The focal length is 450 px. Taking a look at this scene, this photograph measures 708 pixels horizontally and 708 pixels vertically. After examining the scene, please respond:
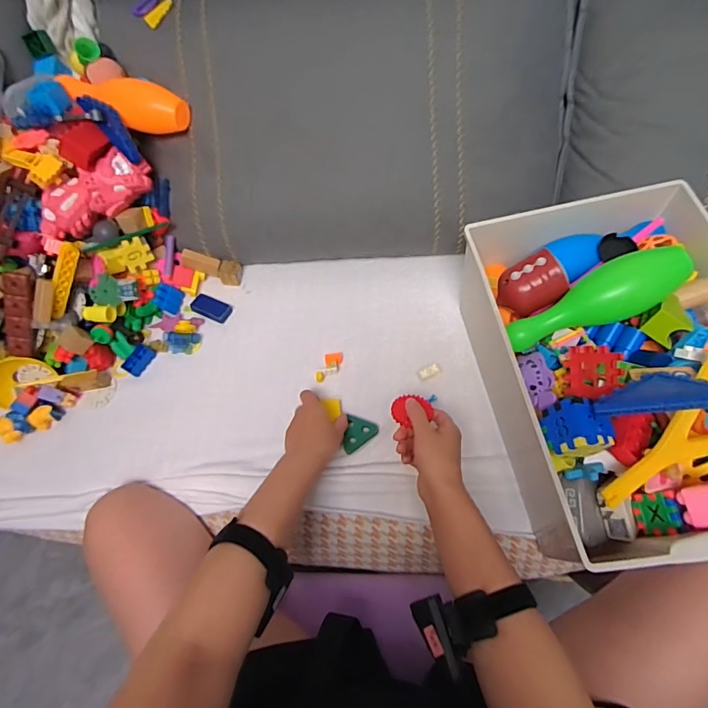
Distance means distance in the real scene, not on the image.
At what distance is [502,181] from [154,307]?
0.585m

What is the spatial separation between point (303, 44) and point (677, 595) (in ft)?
2.746

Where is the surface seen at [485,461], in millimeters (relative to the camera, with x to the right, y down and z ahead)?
(177, 145, 596)

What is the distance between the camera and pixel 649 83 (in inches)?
23.57

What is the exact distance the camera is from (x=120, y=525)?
0.585m

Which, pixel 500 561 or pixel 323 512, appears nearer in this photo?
pixel 500 561

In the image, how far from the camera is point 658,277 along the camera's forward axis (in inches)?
18.46

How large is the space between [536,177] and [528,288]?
274 millimetres

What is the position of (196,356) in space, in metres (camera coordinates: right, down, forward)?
(-0.245, 0.005, 0.706)

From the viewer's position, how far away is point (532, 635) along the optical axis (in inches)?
14.26

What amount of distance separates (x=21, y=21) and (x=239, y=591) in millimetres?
859

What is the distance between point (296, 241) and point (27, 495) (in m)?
0.552

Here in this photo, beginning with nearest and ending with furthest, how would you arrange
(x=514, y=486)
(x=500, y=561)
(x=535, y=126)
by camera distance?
(x=500, y=561) < (x=514, y=486) < (x=535, y=126)

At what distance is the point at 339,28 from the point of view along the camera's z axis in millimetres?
650

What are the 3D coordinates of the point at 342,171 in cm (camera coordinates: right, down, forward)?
(-1.7, -29.0, 70.8)

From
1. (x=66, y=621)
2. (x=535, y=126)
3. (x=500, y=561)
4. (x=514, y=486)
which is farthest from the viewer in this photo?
(x=66, y=621)

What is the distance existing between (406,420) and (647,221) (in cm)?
43.3

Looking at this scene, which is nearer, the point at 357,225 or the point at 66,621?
the point at 357,225

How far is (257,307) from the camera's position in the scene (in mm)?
731

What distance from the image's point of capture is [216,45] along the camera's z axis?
63.6 centimetres

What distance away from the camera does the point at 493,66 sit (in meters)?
0.635

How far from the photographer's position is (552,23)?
63.0 cm

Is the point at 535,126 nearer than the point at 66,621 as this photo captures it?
Yes
